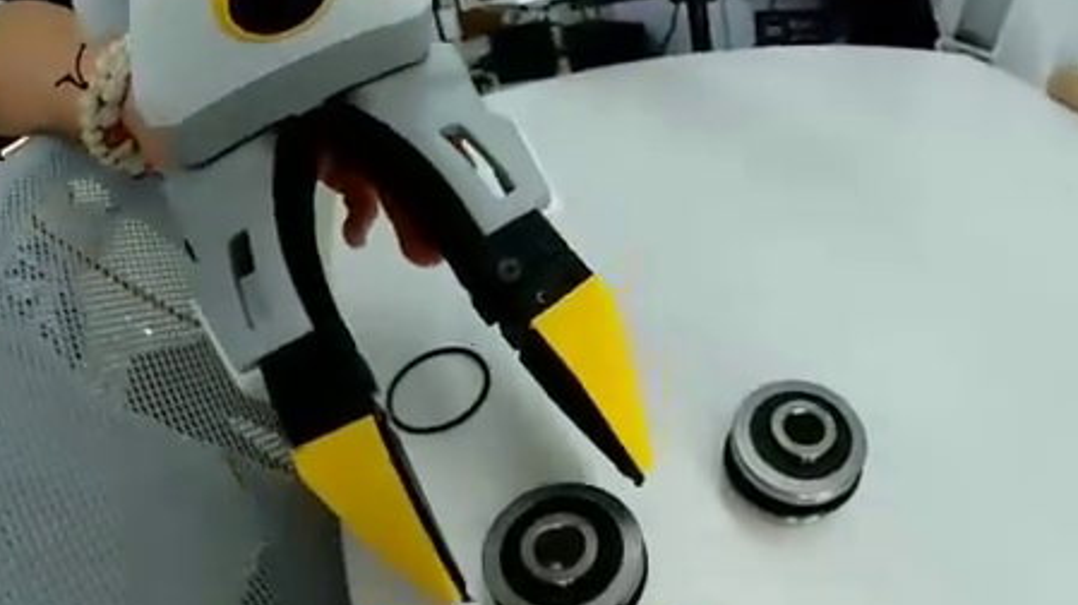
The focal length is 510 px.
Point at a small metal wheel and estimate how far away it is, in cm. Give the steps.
Pixel: (565, 560)
Endpoints: (490, 590), (639, 534)
Size in the image = √((639 − 490)² + (590 − 534)²) = 159 px
Actual size ≈ 4.0 cm
Depth = focal length × actual size ÷ size in the image = 510 × 4.0 ÷ 159 = 12.8 cm
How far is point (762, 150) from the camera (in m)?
0.30
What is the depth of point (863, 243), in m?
0.22
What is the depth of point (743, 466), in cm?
13.2
